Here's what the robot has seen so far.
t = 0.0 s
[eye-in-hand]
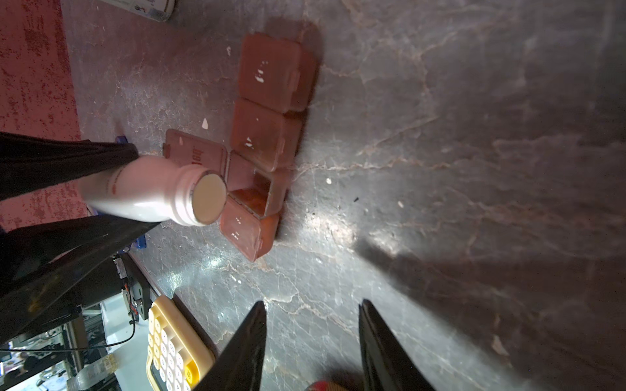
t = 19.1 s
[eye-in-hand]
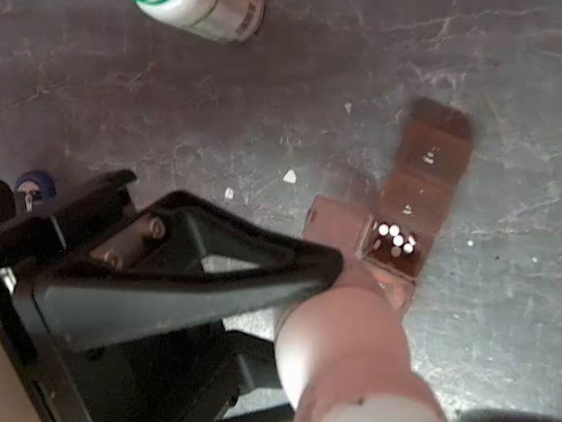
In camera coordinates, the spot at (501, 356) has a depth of 32.4 centimeters.
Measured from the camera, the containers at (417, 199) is 31.3 centimeters away.
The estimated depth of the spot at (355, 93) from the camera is 34.4 centimeters.
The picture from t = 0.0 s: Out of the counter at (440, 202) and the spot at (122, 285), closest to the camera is the counter at (440, 202).
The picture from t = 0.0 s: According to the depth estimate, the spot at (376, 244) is 10.9 centimeters from the camera.
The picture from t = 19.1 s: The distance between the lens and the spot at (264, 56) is 36.5 centimeters.
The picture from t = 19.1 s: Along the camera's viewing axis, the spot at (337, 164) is 35.3 centimeters out.
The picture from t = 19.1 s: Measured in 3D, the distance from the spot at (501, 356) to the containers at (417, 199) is 10.9 centimeters.
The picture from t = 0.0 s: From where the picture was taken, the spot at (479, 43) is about 7.6 centimeters away.
